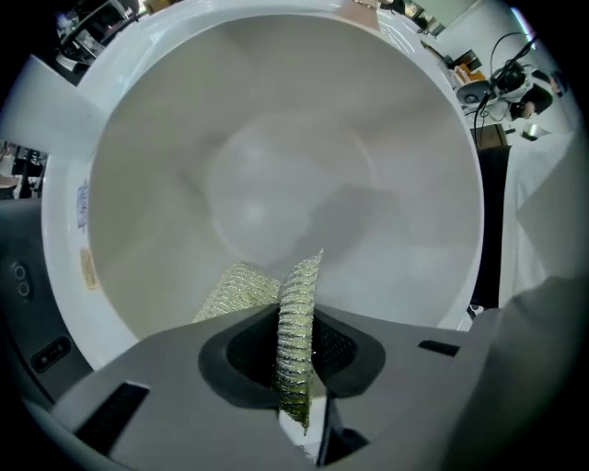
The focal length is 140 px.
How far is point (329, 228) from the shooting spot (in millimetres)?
128

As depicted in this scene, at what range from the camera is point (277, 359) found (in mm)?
82

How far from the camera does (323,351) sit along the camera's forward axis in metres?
0.073

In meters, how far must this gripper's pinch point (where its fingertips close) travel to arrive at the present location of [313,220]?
0.072

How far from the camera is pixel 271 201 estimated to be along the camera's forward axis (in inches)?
5.20

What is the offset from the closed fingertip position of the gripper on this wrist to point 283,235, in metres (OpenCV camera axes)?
(-0.015, -0.053, 0.022)

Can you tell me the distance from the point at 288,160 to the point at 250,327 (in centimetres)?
14.2

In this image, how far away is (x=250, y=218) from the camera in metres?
0.134

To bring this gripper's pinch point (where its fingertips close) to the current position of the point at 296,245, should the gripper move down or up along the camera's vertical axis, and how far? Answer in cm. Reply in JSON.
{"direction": "up", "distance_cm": 4.4}

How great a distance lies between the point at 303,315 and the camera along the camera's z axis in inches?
3.31

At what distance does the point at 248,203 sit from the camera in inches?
5.25

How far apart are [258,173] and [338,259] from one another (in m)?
0.117

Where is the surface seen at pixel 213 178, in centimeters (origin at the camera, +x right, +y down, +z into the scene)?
(-8.4, -6.2, 13.3)

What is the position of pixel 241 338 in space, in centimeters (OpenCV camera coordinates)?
(-2.6, 5.5, 6.1)

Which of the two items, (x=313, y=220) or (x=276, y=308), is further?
(x=313, y=220)

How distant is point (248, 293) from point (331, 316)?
0.231 feet

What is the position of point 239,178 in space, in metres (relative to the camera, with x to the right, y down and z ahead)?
(-0.053, -0.059, 0.132)

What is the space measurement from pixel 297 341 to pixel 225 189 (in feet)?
0.492

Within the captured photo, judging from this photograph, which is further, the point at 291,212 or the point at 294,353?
the point at 291,212

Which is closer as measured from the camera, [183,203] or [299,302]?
[299,302]

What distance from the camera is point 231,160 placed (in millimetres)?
132

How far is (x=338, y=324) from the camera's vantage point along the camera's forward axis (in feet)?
0.226

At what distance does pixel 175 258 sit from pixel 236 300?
10.2 cm

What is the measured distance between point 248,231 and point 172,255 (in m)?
0.105
